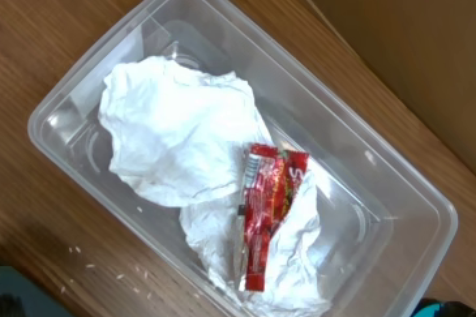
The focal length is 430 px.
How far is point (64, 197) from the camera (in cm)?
39.3
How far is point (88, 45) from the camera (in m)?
0.422
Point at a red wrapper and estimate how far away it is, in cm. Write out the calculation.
Position in the image: (275, 167)
Opposite edges: (251, 289), (279, 150)
Span in pixels = √((279 - 251)² + (289 - 150)²) = 142 px
Physical span ≈ 13.2 cm
Distance = focal length × physical span / span in pixels = 430 × 13.2 / 142 = 40.0 cm
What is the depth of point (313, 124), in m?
0.415
